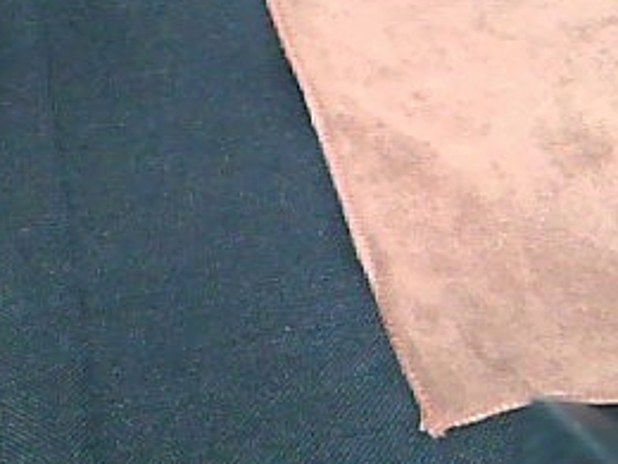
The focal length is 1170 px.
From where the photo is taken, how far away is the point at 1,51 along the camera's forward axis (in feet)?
1.550

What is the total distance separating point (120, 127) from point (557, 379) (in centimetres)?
18.4

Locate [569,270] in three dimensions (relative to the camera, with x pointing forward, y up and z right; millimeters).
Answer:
(441, -13, 93)

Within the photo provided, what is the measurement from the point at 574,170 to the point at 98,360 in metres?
0.201

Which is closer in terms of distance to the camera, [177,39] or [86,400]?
[86,400]

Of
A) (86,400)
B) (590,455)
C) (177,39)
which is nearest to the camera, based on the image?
(590,455)

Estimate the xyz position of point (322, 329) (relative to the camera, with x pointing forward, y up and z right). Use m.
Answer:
(0.407, -0.033, 0.004)

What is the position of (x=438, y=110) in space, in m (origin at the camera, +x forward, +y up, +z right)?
(0.480, 0.049, 0.051)

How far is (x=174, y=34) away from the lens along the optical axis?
48.7 cm

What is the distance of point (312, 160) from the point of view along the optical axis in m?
0.453

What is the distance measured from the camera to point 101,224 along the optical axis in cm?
42.3

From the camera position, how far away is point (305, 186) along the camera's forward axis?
44.4 cm

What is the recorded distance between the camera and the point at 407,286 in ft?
1.399

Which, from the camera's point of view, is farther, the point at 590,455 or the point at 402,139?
the point at 402,139

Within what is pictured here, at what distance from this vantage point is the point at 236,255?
0.421 meters

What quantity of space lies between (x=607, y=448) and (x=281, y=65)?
38.4cm

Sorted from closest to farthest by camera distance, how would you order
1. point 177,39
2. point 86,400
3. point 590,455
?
point 590,455
point 86,400
point 177,39

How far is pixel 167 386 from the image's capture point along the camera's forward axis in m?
0.386

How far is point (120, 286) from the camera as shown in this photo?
0.407m

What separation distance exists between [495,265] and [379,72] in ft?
0.327

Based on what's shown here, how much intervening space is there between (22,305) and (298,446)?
0.106 m

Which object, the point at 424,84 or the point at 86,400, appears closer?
the point at 86,400

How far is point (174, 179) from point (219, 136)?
28 millimetres
